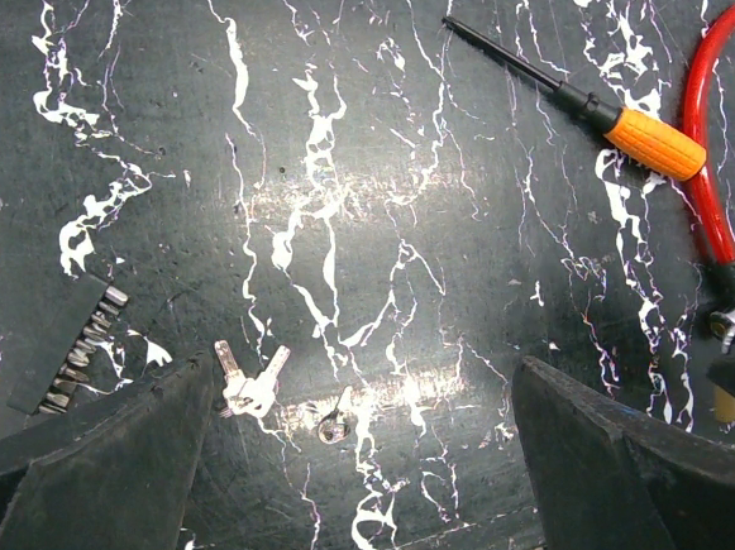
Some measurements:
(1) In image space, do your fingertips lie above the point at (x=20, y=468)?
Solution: yes
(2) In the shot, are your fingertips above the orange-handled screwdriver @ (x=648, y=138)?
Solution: no
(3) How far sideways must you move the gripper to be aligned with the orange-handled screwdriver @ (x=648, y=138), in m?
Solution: right 0.174 meters
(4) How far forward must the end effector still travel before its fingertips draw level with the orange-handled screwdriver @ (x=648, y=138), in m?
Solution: 0.209 meters
